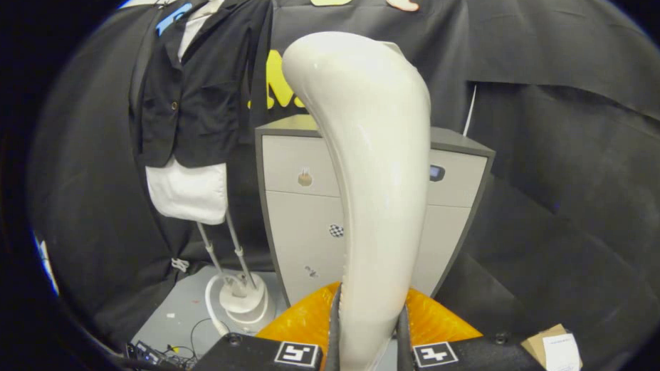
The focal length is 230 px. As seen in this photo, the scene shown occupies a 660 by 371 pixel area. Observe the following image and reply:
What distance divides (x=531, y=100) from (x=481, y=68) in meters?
0.290

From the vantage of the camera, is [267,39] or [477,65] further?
[477,65]

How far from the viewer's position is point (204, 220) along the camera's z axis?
57.3cm

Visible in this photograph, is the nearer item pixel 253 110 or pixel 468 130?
pixel 253 110

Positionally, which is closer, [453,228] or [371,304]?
[371,304]

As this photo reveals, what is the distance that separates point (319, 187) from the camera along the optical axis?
53.2 cm

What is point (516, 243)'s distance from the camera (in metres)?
0.595

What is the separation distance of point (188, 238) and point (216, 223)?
1077mm

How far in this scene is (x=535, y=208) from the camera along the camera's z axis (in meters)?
0.521

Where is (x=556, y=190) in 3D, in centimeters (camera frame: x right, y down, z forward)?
(67.2, 0.9, 43.4)

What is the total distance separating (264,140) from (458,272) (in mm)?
1061

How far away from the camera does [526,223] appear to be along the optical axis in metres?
0.558

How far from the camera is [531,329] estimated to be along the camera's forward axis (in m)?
0.407

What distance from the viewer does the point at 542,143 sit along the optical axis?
47.4 cm

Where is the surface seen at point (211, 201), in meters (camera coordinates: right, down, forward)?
(-0.328, 0.044, 0.564)

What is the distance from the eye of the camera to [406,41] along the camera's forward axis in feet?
2.548

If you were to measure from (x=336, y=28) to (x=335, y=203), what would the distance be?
854mm
